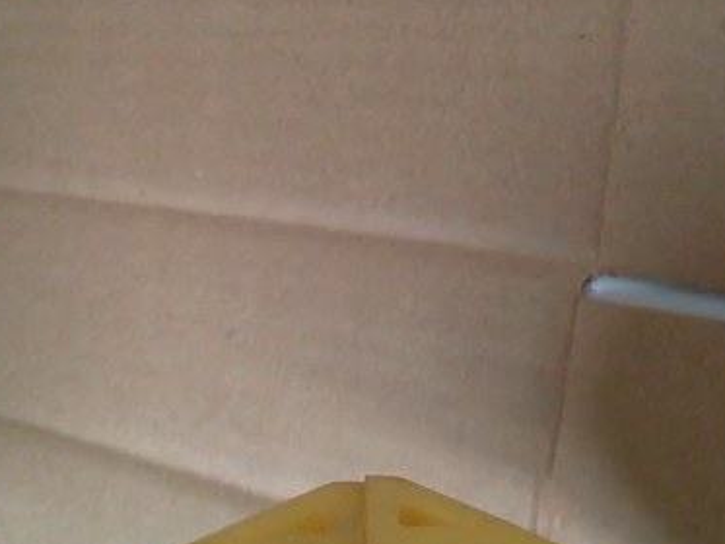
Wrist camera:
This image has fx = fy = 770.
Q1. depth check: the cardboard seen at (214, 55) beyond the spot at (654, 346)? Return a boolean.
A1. true

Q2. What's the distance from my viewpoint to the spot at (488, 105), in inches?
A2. I'd say 5.3 inches.

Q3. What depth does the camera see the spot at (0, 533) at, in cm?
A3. Somewhere near 17.4 centimeters.

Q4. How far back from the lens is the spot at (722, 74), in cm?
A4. That's 12.0 centimeters.

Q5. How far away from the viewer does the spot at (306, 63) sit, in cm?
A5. It's roughly 15.0 centimeters from the lens.

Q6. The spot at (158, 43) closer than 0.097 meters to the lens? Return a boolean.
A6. false

